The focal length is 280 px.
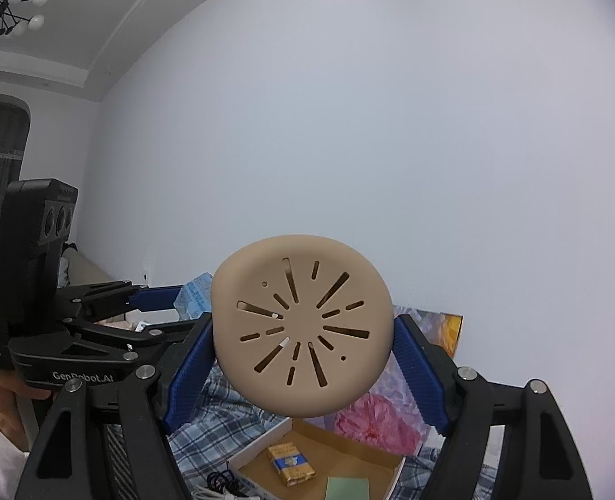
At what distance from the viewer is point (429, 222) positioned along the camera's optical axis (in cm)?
48.2

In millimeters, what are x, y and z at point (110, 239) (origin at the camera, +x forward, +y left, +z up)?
(1351, 1191, 54)

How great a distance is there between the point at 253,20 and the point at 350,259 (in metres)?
1.175

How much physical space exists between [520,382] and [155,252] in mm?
1228

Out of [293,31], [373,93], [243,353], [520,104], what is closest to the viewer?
[243,353]

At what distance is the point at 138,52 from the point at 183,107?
142.0 cm

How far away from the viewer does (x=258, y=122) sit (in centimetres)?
73.1

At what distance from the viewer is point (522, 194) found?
383 mm

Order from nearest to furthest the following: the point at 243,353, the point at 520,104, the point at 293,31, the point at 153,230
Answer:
the point at 243,353 → the point at 520,104 → the point at 293,31 → the point at 153,230

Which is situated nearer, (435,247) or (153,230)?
(435,247)

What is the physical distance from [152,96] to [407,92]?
141.4cm

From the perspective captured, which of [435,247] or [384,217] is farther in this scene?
[384,217]

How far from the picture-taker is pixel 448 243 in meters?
0.461

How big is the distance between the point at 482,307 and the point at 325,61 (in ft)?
2.298

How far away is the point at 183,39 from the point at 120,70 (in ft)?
4.037

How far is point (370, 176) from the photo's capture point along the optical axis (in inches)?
21.65

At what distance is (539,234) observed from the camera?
36.4 cm

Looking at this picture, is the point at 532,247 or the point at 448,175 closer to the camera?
the point at 532,247

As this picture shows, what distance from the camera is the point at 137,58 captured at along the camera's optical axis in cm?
156.6

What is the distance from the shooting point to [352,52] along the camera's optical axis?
57.8 centimetres

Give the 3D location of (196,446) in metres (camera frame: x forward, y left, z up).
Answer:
(0.373, 0.197, -0.356)

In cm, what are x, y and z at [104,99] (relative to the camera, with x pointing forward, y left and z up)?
(202.4, 219.6, 161.9)

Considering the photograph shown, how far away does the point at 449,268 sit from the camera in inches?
18.01
